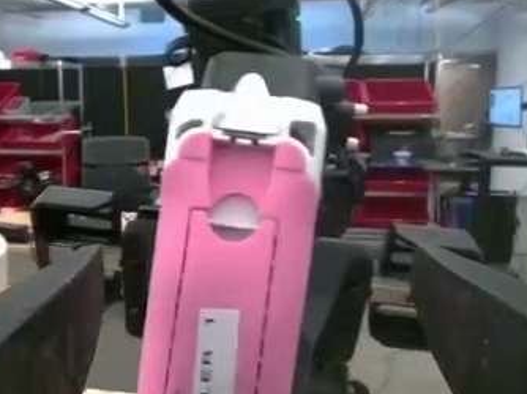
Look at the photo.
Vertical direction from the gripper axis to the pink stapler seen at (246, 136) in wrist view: Up.
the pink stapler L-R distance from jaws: Left 0.3 cm.
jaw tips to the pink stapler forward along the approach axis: 2.0 cm.
